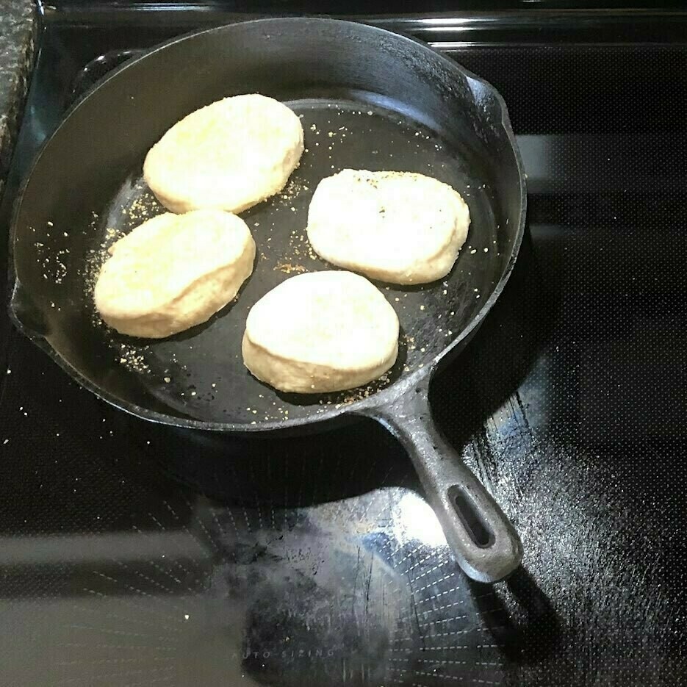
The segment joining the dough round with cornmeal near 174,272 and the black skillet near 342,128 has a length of 175 mm.
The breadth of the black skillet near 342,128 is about 303 mm.
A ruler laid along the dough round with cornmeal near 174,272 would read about 105 mm.
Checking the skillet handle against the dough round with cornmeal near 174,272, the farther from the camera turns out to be the dough round with cornmeal.
